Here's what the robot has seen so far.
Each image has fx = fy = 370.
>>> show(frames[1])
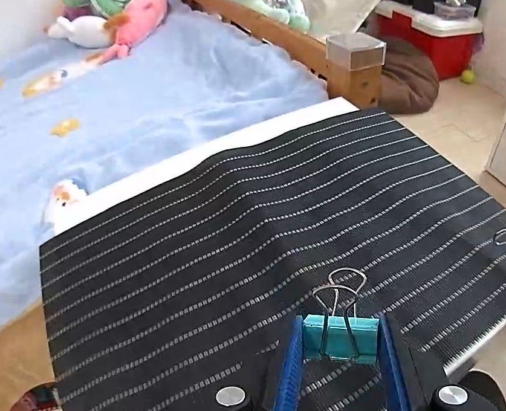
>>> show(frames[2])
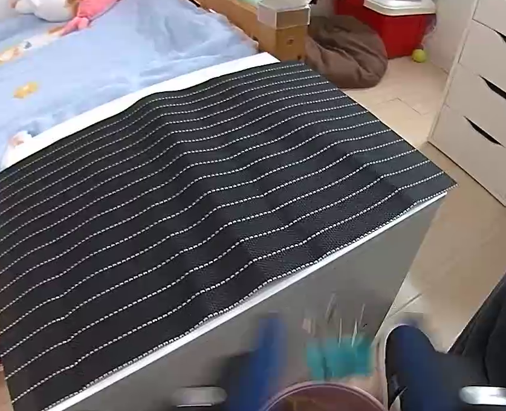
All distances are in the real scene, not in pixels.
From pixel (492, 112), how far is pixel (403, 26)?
Roughly 77.4 centimetres.
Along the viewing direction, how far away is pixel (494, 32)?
Pixel (494, 32) sits about 74.8 centimetres away.
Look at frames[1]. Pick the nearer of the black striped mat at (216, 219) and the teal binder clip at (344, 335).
The nearer one is the teal binder clip.
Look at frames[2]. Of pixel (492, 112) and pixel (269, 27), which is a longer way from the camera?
Looks like pixel (492, 112).
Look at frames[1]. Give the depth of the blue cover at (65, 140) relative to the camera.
Around 65.5 centimetres.
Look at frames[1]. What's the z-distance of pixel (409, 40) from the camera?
Somewhere near 138.2 centimetres.
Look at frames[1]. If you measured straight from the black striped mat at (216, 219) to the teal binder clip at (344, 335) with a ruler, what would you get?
Best guess: 24.0 centimetres.
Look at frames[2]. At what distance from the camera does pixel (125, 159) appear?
Its depth is about 36.5 centimetres.
